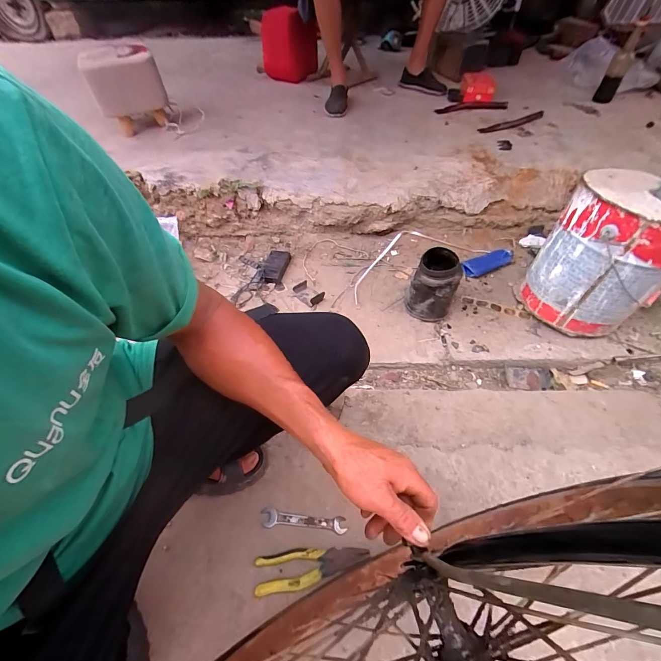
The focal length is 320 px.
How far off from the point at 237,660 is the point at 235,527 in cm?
24.0

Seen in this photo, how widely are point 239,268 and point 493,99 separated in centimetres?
159.7

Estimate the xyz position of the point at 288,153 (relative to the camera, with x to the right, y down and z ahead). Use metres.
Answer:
(-0.179, -0.755, 1.381)

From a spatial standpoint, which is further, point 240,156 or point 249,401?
point 240,156

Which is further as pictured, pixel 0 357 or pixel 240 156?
pixel 240 156

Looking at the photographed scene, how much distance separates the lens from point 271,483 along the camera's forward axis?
655mm

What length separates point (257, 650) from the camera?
395 millimetres

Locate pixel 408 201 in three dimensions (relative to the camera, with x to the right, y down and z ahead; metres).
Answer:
(0.292, -0.484, 1.215)

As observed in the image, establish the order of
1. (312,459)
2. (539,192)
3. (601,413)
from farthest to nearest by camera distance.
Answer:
(539,192), (601,413), (312,459)

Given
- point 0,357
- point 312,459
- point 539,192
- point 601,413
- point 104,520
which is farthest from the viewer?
point 539,192

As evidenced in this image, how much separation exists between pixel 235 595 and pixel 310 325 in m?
0.479

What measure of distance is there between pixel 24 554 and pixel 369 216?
3.942 feet

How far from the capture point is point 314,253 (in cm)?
125.0

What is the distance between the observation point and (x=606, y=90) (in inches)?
66.52

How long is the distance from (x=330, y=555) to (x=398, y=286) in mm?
787

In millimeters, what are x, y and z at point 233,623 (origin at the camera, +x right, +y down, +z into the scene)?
(-157, 472, 522)

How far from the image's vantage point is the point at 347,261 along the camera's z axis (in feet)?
3.924

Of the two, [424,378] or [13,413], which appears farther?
[424,378]

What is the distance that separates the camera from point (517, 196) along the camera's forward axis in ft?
4.108

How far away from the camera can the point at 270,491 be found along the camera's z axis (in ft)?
2.114

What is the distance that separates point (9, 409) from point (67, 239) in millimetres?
98

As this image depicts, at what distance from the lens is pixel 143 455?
385 mm

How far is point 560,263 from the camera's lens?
0.831 meters
